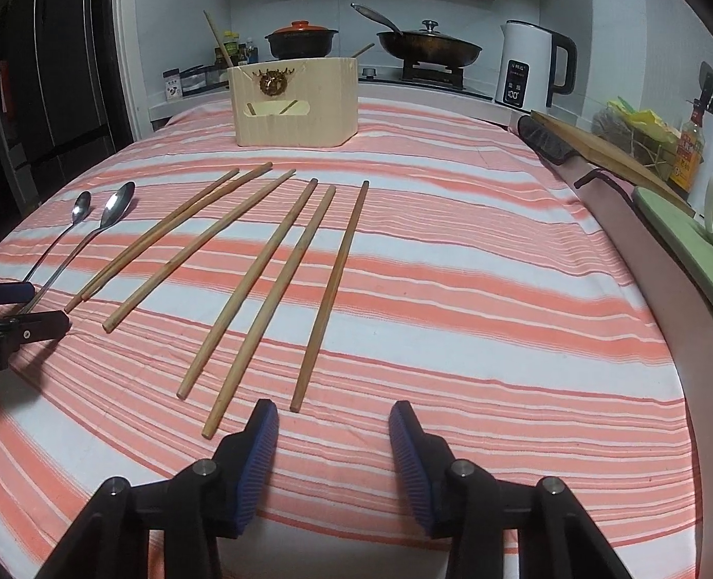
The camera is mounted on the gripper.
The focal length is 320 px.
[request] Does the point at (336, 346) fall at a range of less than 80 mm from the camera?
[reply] No
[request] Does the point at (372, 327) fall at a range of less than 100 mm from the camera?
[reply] No
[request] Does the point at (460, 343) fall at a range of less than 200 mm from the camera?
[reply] Yes
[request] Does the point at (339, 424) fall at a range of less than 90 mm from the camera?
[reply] No
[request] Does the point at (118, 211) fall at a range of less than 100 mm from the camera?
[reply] No
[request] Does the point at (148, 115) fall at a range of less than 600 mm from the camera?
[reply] No
